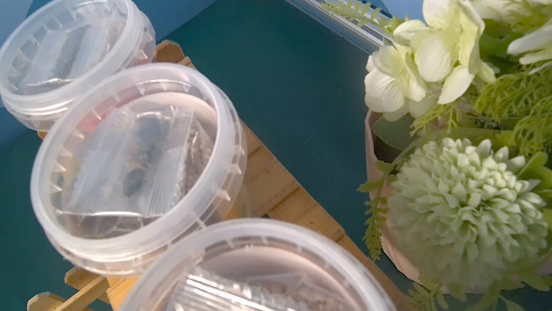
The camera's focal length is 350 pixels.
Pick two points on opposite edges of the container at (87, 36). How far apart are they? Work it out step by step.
True span ≈ 6.4 cm
Opposite edges: (1, 97), (137, 6)
Apparent span = √((137 − 1)² + (97 − 6)²) = 164 px
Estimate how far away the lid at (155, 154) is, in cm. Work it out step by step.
True span ≈ 6.6 cm
Opposite edges: (43, 228), (231, 104)
Apparent span = √((231 − 43)² + (228 − 104)²) = 225 px
Distance from the camera = focal length × true span / apparent span = 350 × 6.6 / 225 = 10.3 cm
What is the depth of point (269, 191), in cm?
16.8
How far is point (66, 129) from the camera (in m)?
0.121
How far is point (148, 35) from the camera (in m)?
0.149
